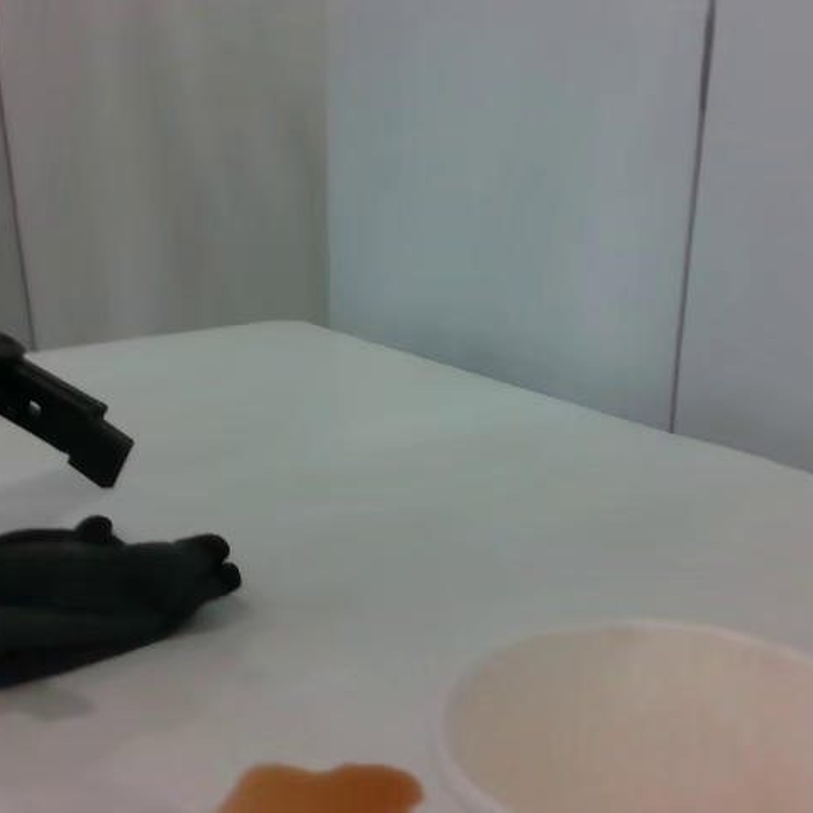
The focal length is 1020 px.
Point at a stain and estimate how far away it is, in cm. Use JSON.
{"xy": [273, 788], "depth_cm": 28.5}
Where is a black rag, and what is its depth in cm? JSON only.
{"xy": [39, 602], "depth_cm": 35.7}
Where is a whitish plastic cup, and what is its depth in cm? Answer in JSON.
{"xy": [649, 715], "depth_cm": 32.0}
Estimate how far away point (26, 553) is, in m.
0.371
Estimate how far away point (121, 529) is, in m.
0.468
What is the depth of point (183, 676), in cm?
34.4
